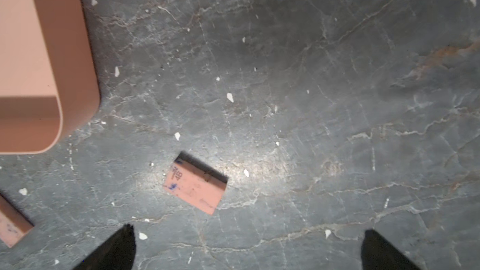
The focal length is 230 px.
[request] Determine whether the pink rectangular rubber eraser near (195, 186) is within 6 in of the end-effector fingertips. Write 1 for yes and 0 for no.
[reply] 1
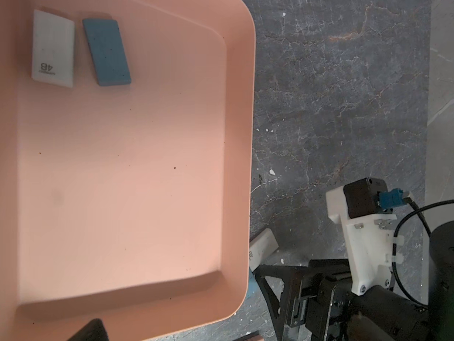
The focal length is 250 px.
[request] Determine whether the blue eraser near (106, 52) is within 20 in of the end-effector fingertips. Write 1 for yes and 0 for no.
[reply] 1
